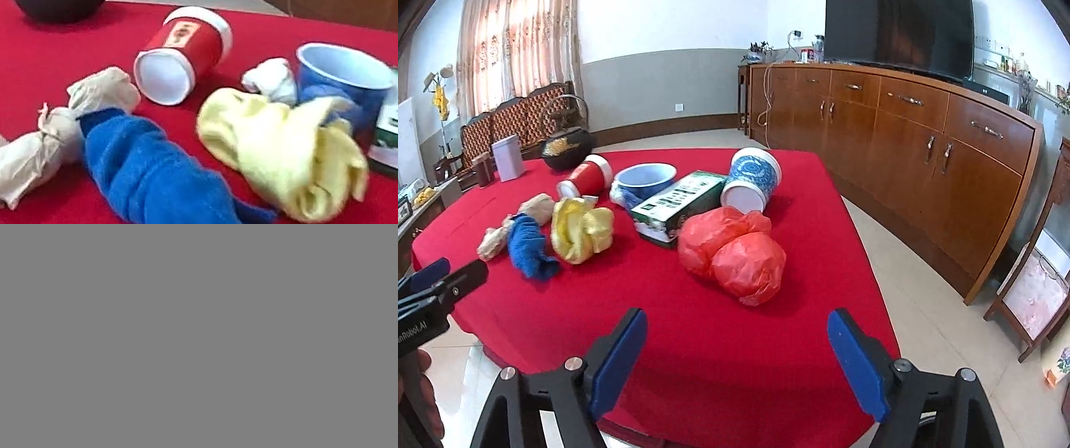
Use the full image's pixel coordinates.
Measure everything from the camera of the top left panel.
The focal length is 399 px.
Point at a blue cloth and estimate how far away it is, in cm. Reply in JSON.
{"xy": [170, 184], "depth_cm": 19.5}
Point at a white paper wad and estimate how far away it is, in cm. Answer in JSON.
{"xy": [271, 80], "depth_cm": 33.0}
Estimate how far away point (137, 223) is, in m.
0.20
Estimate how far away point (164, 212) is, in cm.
19.1
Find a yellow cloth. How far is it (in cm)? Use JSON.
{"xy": [287, 155], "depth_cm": 21.0}
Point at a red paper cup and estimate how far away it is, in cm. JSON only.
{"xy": [184, 53], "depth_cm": 31.9}
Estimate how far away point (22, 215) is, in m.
0.21
